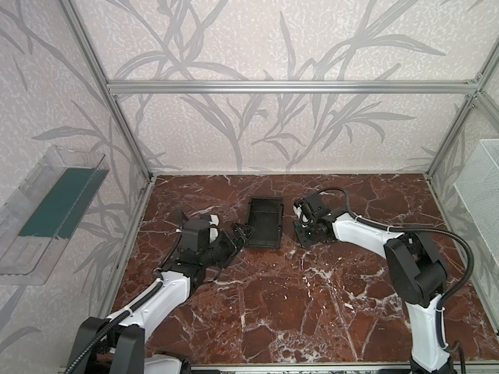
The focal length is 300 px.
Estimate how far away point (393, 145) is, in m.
1.188
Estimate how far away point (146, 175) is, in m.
1.240
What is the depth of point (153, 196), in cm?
116.3
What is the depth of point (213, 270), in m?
0.959
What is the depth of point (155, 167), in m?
1.249
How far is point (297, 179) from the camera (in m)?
1.226
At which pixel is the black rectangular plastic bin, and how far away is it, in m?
(251, 234), 0.817 m
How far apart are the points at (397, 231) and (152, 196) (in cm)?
92.3
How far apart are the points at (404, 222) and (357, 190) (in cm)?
21.1
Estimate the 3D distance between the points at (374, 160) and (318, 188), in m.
0.272
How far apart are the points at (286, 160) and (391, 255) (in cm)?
75.3
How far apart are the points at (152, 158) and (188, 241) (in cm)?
67.4
